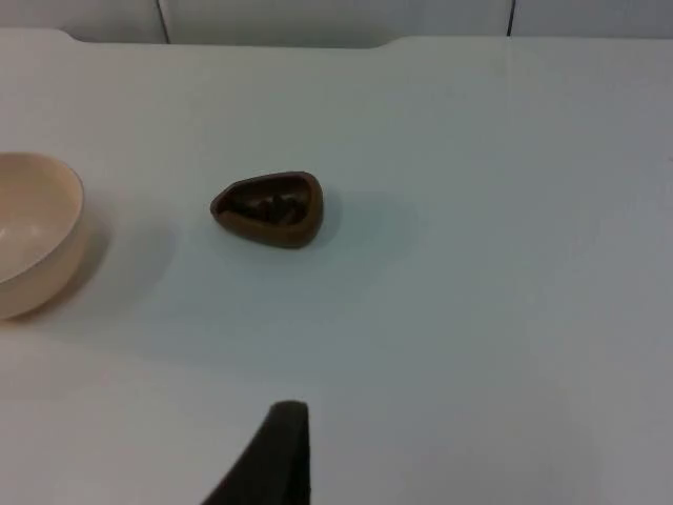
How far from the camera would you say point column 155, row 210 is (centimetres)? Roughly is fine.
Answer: 57 centimetres
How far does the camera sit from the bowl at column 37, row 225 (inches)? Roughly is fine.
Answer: 21 inches
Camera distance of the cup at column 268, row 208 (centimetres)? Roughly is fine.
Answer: 55 centimetres
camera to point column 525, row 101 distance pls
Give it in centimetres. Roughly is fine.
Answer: 64 centimetres
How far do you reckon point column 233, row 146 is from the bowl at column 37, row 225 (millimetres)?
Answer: 190 millimetres
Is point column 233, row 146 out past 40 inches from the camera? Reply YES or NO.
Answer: NO
